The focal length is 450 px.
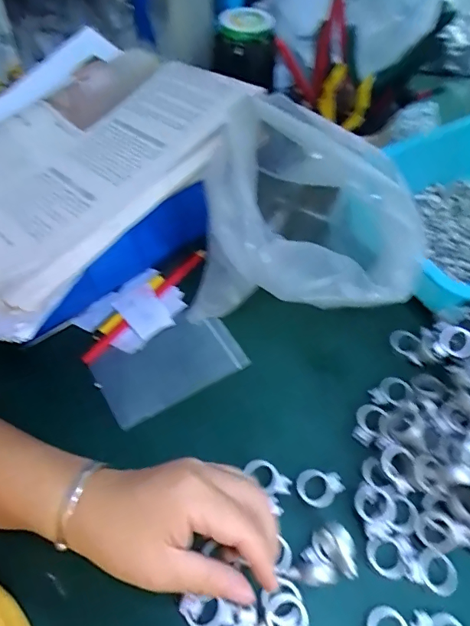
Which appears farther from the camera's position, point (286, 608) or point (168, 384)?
point (168, 384)

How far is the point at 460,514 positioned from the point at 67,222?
0.372 metres

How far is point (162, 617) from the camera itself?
0.999 feet

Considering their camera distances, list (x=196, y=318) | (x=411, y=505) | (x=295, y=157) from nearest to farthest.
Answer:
(x=411, y=505)
(x=295, y=157)
(x=196, y=318)

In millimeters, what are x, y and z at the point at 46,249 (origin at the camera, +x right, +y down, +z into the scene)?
(-143, -48, 342)

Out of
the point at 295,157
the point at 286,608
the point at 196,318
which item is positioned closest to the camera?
the point at 286,608

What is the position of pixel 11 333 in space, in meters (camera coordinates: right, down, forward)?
(-0.155, 0.014, 0.313)

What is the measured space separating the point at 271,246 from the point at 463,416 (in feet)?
0.679

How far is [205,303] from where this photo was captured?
1.446 ft

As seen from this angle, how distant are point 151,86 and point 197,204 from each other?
0.130m

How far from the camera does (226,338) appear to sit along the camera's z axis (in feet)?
1.408

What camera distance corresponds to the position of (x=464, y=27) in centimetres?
62.7

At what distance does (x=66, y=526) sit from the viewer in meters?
0.262

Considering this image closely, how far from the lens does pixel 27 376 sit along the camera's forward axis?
42.3 centimetres

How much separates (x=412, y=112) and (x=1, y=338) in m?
0.569

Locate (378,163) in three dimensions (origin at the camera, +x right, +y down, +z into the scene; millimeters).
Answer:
(110, -115, 348)

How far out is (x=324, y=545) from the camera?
31.7 centimetres

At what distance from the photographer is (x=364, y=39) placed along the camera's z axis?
0.508 m

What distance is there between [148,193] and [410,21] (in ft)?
1.262

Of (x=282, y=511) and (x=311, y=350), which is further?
(x=311, y=350)

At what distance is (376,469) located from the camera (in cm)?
35.2

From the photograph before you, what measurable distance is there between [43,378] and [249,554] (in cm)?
26.5

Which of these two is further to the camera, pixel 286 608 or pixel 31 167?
pixel 31 167
